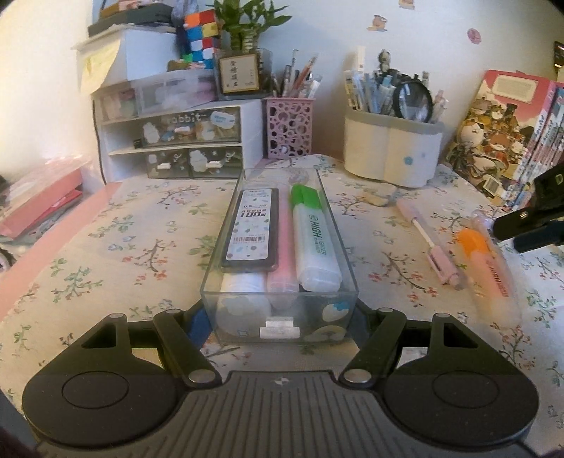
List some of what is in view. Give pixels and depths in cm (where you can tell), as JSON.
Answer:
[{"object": "pink pen basket", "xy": [289, 127], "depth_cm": 36.4}, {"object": "black lead-refill case", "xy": [252, 229], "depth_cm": 15.6}, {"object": "clear box", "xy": [285, 311]}, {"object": "pink highlighter", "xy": [284, 247], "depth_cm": 14.8}, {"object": "white pen holder", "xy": [391, 155], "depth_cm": 28.9}, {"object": "green highlighter", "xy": [314, 236], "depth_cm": 14.6}]

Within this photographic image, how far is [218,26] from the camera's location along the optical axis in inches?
11.22

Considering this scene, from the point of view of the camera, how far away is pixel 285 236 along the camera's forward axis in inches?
6.17

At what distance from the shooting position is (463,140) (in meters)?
0.348

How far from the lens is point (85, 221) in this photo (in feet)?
0.814

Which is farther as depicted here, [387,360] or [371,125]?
[371,125]

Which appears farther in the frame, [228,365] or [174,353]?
[228,365]

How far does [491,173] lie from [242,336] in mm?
381

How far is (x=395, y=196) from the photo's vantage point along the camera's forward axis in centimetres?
29.1

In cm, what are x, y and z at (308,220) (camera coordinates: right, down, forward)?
(1.7, -1.1, 16.2)

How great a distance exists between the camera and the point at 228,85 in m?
0.325

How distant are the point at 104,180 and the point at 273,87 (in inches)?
12.09

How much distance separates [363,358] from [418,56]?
0.461 metres

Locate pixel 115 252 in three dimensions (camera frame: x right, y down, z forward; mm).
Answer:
(-147, 13, 200)

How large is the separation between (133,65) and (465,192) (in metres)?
0.456

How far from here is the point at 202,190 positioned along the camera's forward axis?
29.5cm

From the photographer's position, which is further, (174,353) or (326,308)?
(326,308)

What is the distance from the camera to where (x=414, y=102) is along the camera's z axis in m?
0.271
